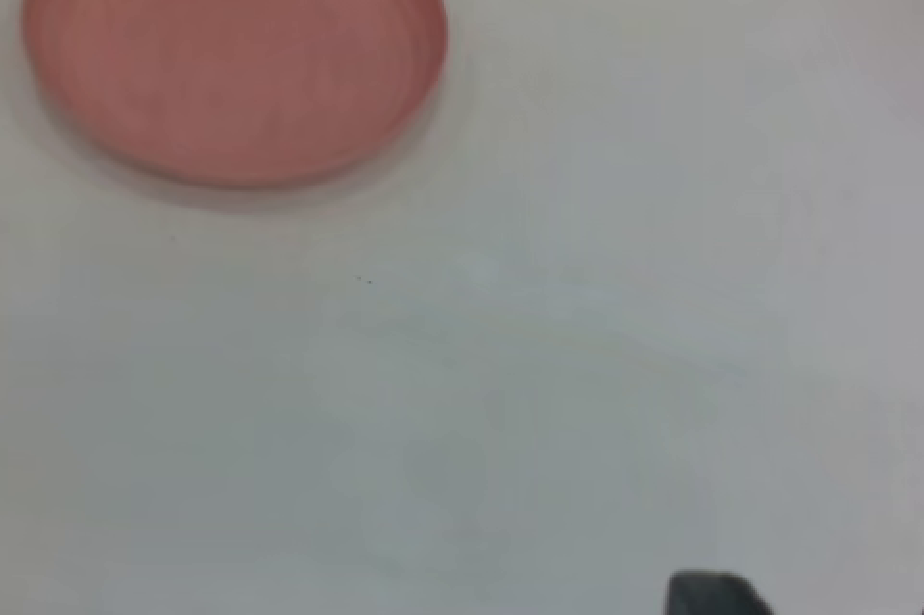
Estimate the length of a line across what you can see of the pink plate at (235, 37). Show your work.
Physical size ≈ 20.2 cm
Opposite edges: (25, 42), (446, 42)
Size in pixels = 446 − 25 = 421 px
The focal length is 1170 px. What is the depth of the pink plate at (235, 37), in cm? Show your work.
Distance from the camera = focal length × physical size / size in pixels = 1170 × 20.2 / 421 = 56.1 cm
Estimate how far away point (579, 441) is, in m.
0.484
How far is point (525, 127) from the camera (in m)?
0.571
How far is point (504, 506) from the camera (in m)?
0.466
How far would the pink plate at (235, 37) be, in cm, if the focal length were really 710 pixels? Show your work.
Distance from the camera = focal length × physical size / size in pixels = 710 × 20.2 / 421 = 34.1 cm
